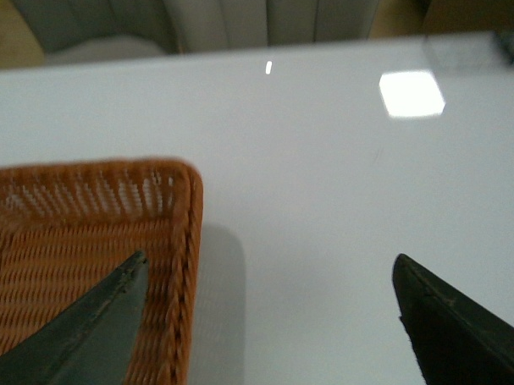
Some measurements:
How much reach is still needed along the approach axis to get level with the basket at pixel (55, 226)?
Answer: 20.0 centimeters
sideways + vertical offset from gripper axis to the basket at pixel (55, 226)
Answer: Left: 20.1 centimeters; down: 13.6 centimeters
